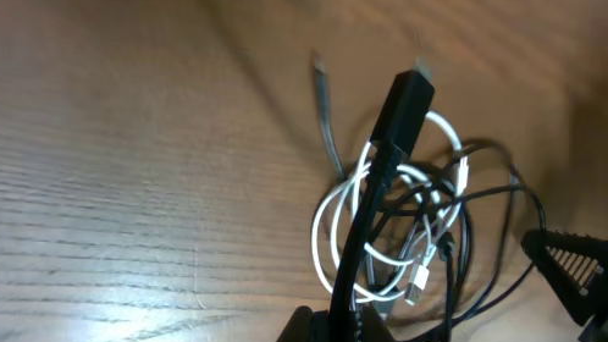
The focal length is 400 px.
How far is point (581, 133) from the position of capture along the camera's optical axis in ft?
1.15

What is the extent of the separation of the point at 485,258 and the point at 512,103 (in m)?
0.13

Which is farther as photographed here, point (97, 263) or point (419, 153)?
point (419, 153)

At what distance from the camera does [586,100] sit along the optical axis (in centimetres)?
34.4

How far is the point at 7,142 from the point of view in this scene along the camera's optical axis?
180mm

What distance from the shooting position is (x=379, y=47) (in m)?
0.24

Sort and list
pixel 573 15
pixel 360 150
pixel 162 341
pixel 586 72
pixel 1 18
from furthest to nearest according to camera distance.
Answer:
pixel 586 72 > pixel 573 15 > pixel 360 150 > pixel 162 341 > pixel 1 18

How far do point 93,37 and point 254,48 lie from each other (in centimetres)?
7.3

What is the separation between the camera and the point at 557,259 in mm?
319

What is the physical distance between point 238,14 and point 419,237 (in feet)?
0.62

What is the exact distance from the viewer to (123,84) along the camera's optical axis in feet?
0.63

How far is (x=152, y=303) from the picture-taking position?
0.717ft

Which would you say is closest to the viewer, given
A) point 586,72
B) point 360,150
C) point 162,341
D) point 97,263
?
point 97,263

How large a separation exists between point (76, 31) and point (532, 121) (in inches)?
12.63

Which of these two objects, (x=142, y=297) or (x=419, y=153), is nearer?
(x=142, y=297)

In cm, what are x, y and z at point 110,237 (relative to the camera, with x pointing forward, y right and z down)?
(20.4, -9.6, 3.3)

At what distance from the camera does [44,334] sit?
200mm

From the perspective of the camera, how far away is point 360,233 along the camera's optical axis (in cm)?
9.1

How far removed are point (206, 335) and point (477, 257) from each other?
0.738ft

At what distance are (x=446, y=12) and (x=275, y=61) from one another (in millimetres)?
126

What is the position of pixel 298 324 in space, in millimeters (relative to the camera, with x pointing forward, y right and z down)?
(81, -1, 32)

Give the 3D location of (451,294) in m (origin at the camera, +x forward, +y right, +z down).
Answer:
(0.315, 0.122, 0.103)

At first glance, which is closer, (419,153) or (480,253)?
(419,153)
